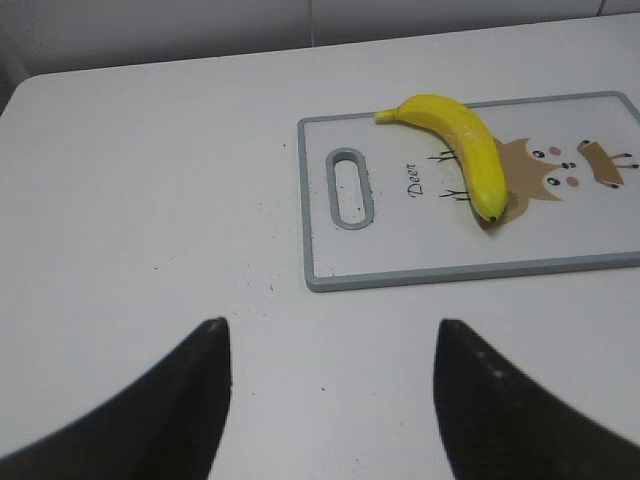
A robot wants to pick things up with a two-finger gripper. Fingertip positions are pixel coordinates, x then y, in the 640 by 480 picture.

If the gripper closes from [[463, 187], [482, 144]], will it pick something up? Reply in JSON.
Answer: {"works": false, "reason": "too_narrow"}

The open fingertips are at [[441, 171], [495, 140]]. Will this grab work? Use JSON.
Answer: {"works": true}

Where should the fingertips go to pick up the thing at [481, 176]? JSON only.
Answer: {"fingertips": [[436, 168], [495, 137]]}

